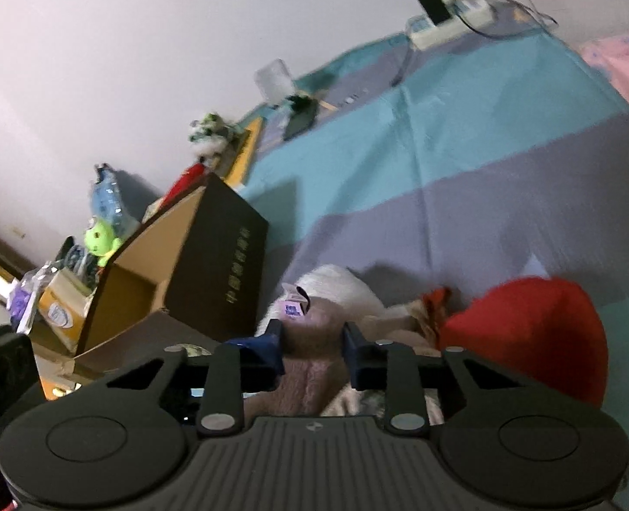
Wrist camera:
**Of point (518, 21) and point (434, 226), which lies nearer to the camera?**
Point (434, 226)

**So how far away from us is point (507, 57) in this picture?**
313 millimeters

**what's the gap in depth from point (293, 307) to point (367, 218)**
188 millimeters

